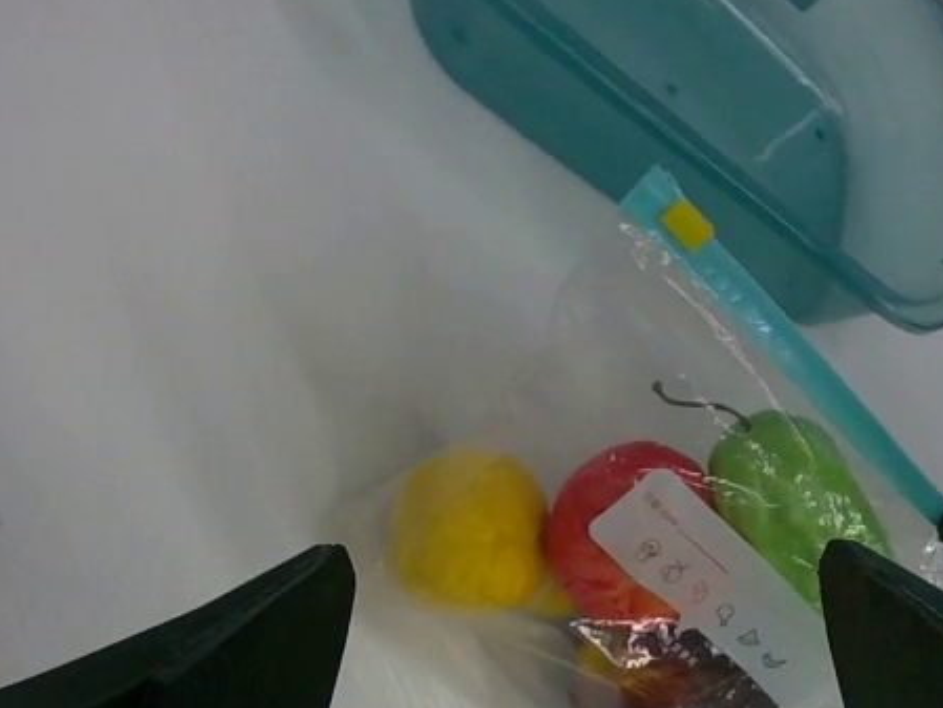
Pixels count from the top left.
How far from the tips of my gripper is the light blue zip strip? My estimate: 134 millimetres.
